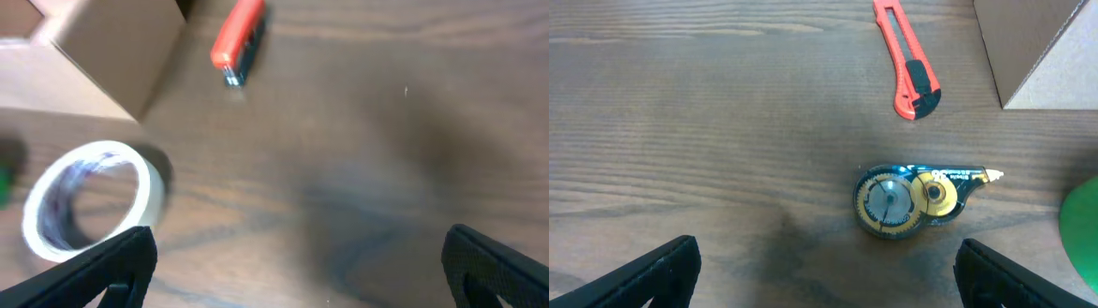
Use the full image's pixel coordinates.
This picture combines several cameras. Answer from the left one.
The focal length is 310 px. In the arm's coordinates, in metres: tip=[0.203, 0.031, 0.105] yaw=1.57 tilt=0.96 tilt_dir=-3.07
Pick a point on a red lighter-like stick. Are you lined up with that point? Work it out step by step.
Red lighter-like stick: pixel (238, 39)
Going straight down, the gripper lands at: (316, 284)
Error right in the picture ≈ -0.062 m
Error up in the picture ≈ 0.191 m
Picture right, in the arm's axes = (cos(yaw), sin(yaw)) = (cos(1.57), sin(1.57)) = (0.001, 1.000)
Picture up, in the arm's axes = (-sin(yaw), cos(yaw)) = (-1.000, 0.001)
Move = error right × picture right + error up × picture up = -0.062 × (0.001, 1.000) + 0.191 × (-1.000, 0.001) = (-0.191, -0.062) m
Goal = tip + move = (0.203, 0.031) + (-0.191, -0.062) = (0.012, -0.031) m
Length of the move = √((-0.191)² + (-0.062)²) = 0.201 m
Lined up (within 0.02 m)? 0.201 ≥ 0.02, so no
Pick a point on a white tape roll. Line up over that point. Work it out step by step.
White tape roll: pixel (85, 200)
Going straight down, the gripper lands at: (316, 284)
Error right in the picture ≈ -0.187 m
Error up in the picture ≈ 0.061 m
Picture right, in the arm's axes = (cos(yaw), sin(yaw)) = (cos(1.57), sin(1.57)) = (0.001, 1.000)
Picture up, in the arm's axes = (-sin(yaw), cos(yaw)) = (-1.000, 0.001)
Move = error right × picture right + error up × picture up = -0.187 × (0.001, 1.000) + 0.061 × (-1.000, 0.001) = (-0.061, -0.187) m
Goal = tip + move = (0.203, 0.031) + (-0.061, -0.187) = (0.142, -0.156) m
Length of the move = √((-0.061)² + (-0.187)²) = 0.197 m
Lined up before the move (within 0.02 m)? 0.197 ≥ 0.02, so no
